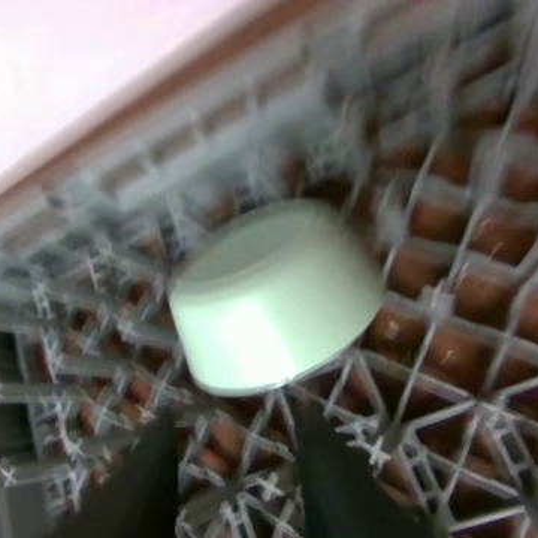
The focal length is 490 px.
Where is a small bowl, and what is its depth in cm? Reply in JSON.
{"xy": [278, 289], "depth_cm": 24.1}
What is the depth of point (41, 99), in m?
0.409
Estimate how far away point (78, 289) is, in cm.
40.4
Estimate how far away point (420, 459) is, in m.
0.277
